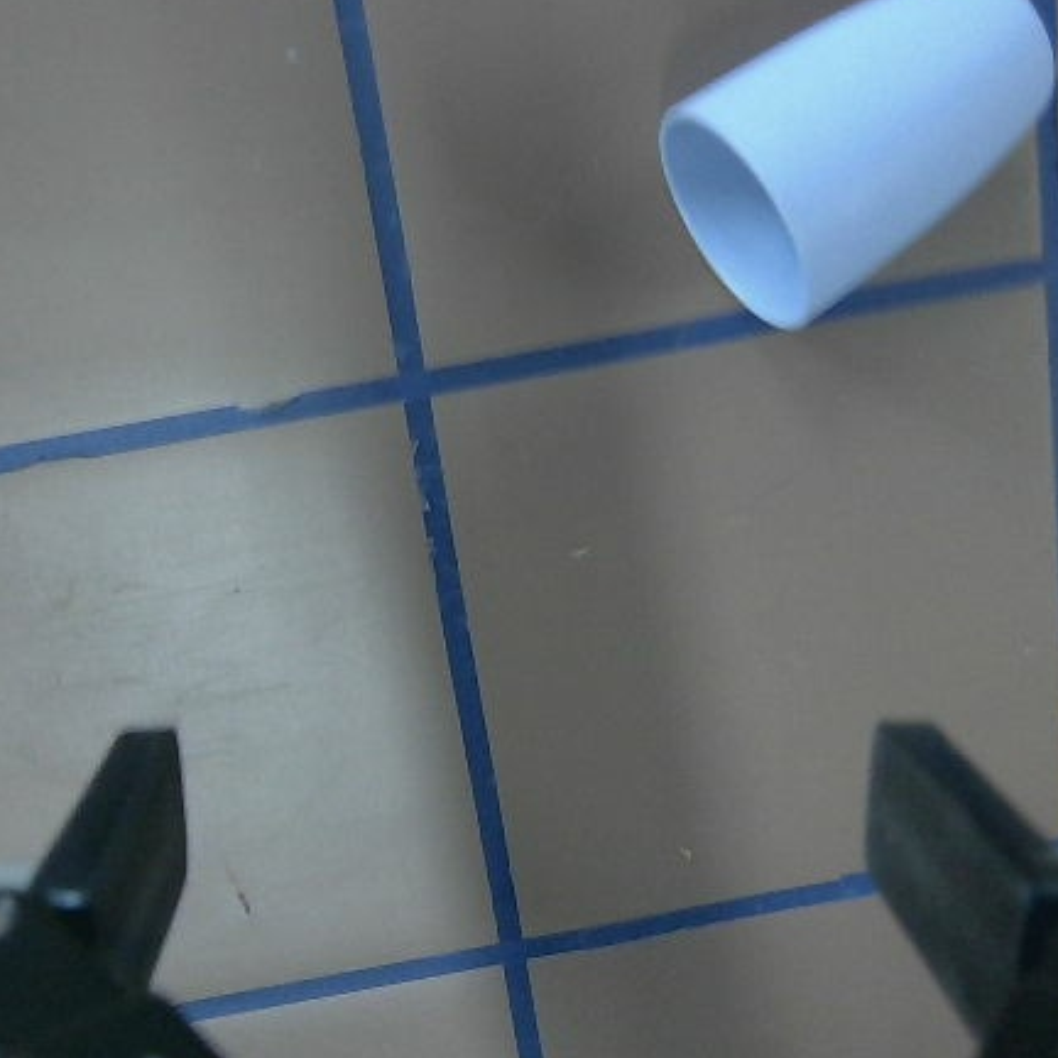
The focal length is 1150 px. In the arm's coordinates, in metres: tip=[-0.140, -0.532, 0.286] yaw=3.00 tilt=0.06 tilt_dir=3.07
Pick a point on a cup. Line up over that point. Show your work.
Cup: at (826, 150)
Going straight down, the gripper lands at: (443, 432)
Error right in the picture ~ 0.109 m
Error up in the picture ~ 0.091 m
Picture right, in the arm's axes = (cos(yaw), sin(yaw)) = (cos(3.00), sin(3.00)) = (-0.990, 0.141)
Picture up, in the arm's axes = (-sin(yaw), cos(yaw)) = (-0.141, -0.990)
Move = error right * picture right + error up * picture up = 0.109 * (-0.990, 0.141) + 0.091 * (-0.141, -0.990) = (-0.121, -0.075) m
Goal = tip + move = (-0.140, -0.532) + (-0.121, -0.075) = (-0.261, -0.607) m
Length of the move = sqrt((-0.121)**2 + (-0.075)**2) = 0.142 m
Already lined up (within 0.02 m)? 0.142 >= 0.02, so no
